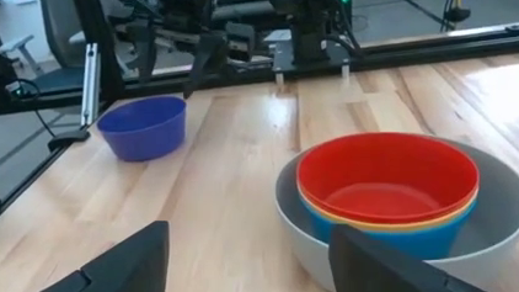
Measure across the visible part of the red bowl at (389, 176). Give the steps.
Real size: about 11.4 cm
Opposite edges: (298, 178), (477, 178)
Size in the image = 477 - 298 = 179 px
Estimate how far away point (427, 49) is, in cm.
63.5
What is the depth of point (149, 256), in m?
0.084
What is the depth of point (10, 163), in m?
2.399
